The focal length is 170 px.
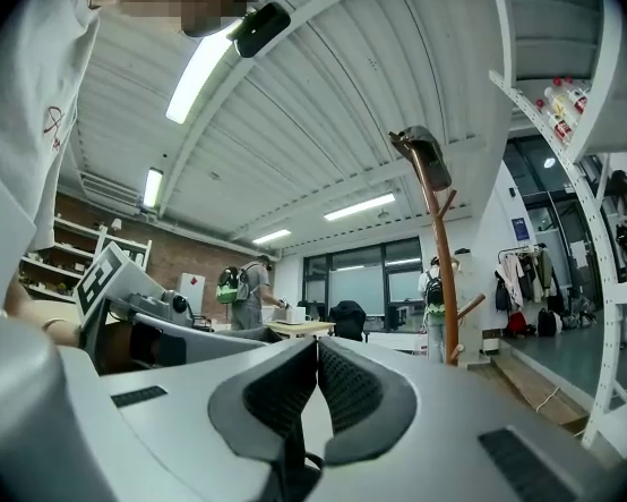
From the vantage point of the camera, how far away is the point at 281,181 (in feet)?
8.52

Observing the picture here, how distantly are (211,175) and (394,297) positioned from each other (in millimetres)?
4359

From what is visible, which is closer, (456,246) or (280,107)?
(280,107)

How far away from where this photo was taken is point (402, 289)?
3.55 m

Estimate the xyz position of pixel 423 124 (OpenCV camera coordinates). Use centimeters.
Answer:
(121.8, -141.5, 143.1)

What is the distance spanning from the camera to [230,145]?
1.89 meters

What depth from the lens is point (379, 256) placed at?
4.00m

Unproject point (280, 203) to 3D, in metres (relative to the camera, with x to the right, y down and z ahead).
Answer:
(-0.644, -0.915, 3.191)

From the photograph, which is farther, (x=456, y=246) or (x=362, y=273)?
(x=362, y=273)

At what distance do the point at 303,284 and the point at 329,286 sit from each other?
78.4 cm

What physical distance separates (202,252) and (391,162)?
4817 mm

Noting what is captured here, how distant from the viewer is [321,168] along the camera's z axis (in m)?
2.29

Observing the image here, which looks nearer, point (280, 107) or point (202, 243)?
point (280, 107)

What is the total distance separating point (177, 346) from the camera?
0.08 meters

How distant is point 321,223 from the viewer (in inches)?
150.77

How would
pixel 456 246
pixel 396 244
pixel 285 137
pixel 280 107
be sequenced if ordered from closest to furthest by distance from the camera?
pixel 280 107 → pixel 285 137 → pixel 456 246 → pixel 396 244

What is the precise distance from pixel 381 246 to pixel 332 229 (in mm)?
1302

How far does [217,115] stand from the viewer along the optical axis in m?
1.45

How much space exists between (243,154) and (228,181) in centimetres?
73.6

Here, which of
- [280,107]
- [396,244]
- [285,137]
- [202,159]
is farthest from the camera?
[396,244]

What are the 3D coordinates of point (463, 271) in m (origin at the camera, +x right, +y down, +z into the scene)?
(2.658, 0.364, 2.426)

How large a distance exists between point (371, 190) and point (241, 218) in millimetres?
2875

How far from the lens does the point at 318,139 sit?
1826 mm
